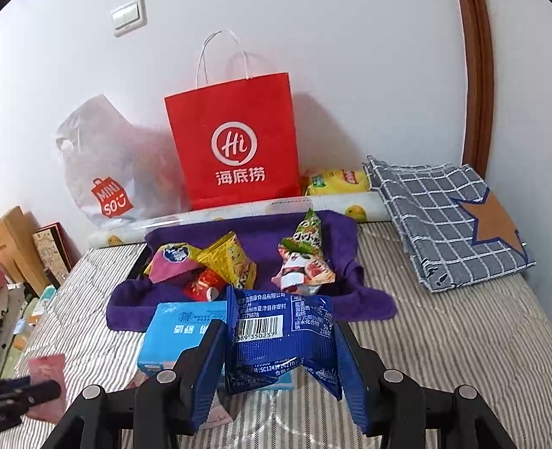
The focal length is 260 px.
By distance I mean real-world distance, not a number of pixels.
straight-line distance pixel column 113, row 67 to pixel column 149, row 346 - 608 mm
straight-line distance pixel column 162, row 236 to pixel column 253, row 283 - 220 mm
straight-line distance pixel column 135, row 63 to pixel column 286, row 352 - 645 mm
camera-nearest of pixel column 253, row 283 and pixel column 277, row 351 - pixel column 277, row 351
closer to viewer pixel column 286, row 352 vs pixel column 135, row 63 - pixel column 286, row 352
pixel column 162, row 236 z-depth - 467 mm
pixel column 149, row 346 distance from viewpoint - 221 mm
